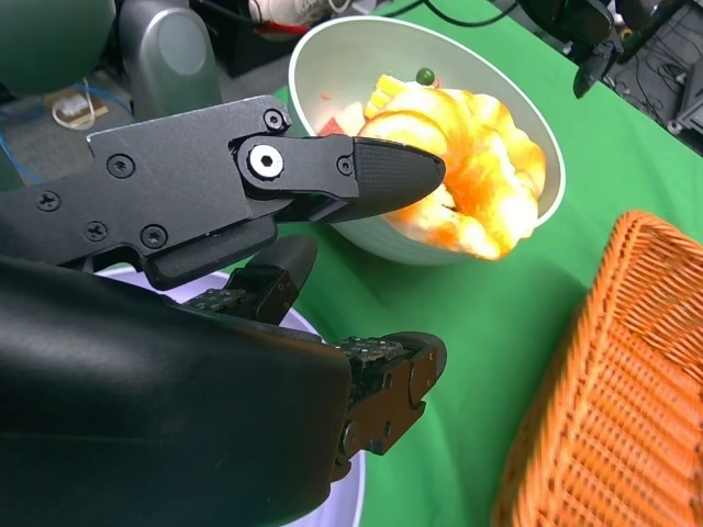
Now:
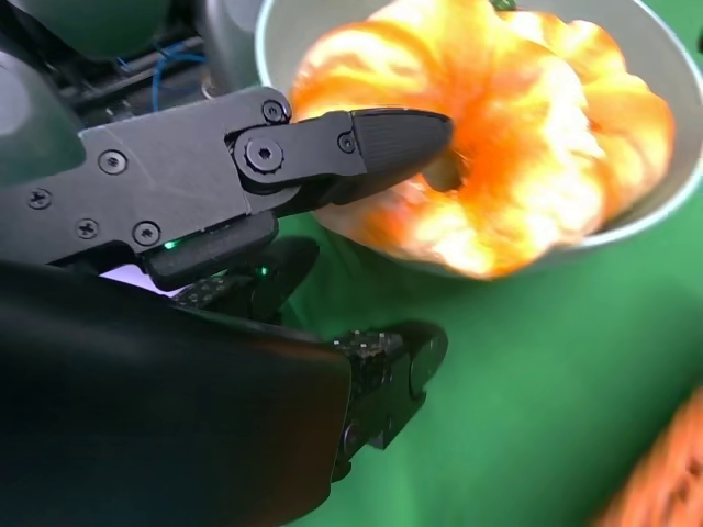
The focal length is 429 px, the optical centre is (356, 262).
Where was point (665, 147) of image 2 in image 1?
[544, 176]
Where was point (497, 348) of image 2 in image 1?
[451, 317]
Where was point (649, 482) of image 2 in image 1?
[573, 360]
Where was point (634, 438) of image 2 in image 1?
[538, 361]
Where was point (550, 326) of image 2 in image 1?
[479, 297]
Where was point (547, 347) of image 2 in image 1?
[480, 312]
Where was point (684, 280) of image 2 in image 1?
[545, 258]
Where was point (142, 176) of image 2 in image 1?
moved
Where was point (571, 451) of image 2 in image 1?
[508, 376]
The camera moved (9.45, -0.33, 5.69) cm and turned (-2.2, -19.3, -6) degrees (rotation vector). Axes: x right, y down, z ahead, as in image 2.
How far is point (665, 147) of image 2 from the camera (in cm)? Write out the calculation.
Same point in image 1: (544, 176)
Lens distortion: small
With the camera's turn undone = (544, 176) rotated by (2.2, 19.3, 6) degrees = (771, 169)
Disparity in x = 771 - 665 = 106 px
Pixels from centre = 771 - 356 = 415 px
Depth = (focal length × move right - pixels from centre × move ahead) / disparity = (429 × 9.45 - 415 × 5.69) / 106 = (4054.05 - 2361.35) / 106 = 1692.7 / 106 = 16.0 cm
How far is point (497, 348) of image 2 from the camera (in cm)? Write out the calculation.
Same point in image 1: (451, 317)
Lens distortion: small
With the camera's turn undone = (451, 317) rotated by (2.2, 19.3, 6) degrees = (614, 326)
Disparity in x = 614 - 497 = 117 px
Pixels from centre = 614 - 356 = 258 px
Depth = (focal length × move right - pixels from centre × move ahead) / disparity = (429 × 9.45 - 258 × 5.69) / 117 = (4054.05 - 1468.02) / 117 = 2586.03 / 117 = 22.1 cm
